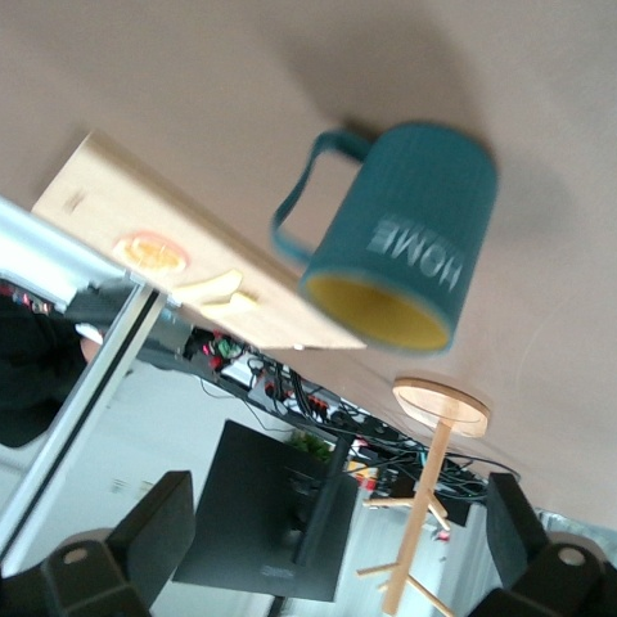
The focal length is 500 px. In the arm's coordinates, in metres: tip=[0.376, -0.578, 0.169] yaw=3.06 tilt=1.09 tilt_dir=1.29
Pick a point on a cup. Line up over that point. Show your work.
Cup: at (393, 259)
Spot straight below the gripper: (482, 113)
Error right in the picture ≈ -0.015 m
Error up in the picture ≈ -0.008 m
Picture right, in the arm's axes = (cos(yaw), sin(yaw)) = (cos(3.06), sin(3.06)) = (-0.997, 0.082)
Picture up, in the arm's axes = (-sin(yaw), cos(yaw)) = (-0.082, -0.997)
Move = error right · picture right + error up · picture up = -0.015 · (-0.997, 0.082) + (-0.008) · (-0.082, -0.997) = (0.016, 0.007) m
Goal = tip + move = (0.376, -0.578) + (0.016, 0.007) = (0.392, -0.571) m
Length of the move = √(0.016² + 0.007²) = 0.017 m
Lined up already (within 0.02 m)? 0.017 < 0.02, so yes
